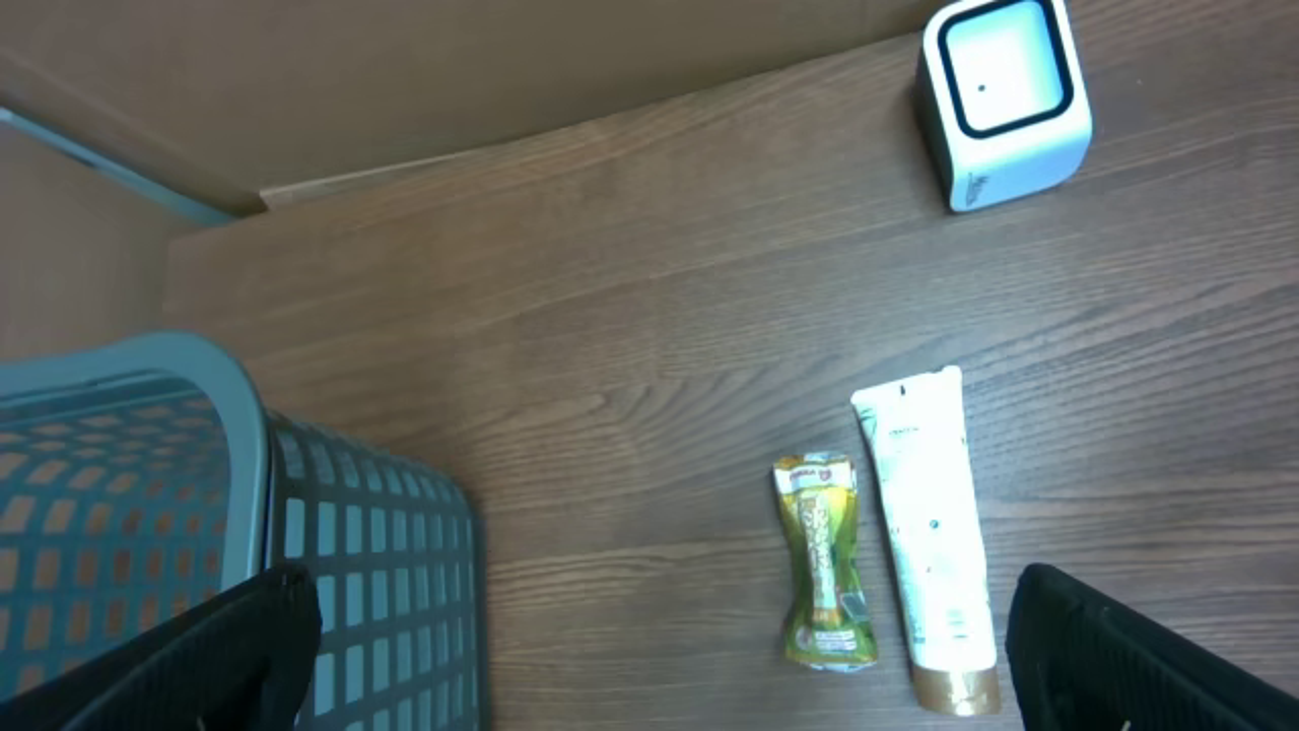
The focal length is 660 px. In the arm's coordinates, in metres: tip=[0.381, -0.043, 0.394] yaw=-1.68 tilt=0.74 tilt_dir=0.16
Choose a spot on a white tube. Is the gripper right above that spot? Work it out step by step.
White tube: pixel (908, 409)
Spot straight below the gripper: (779, 553)
Offset right in the picture ≈ 0.091 m
Offset up in the picture ≈ 0.096 m
Picture right, in the arm's axes = (cos(yaw), sin(yaw)) = (cos(-1.68), sin(-1.68)) = (-0.109, -0.994)
Picture up, in the arm's axes = (-sin(yaw), cos(yaw)) = (0.994, -0.109)
Move = offset right * picture right + offset up * picture up = 0.091 * (-0.109, -0.994) + 0.096 * (0.994, -0.109) = (0.086, -0.101) m
Target = tip + move = (0.381, -0.043) + (0.086, -0.101) = (0.467, -0.144) m
Distance to move = sqrt(0.086^2 + (-0.101)^2) = 0.133 m
Lined up (within 0.02 m)? 0.133 >= 0.02, so no
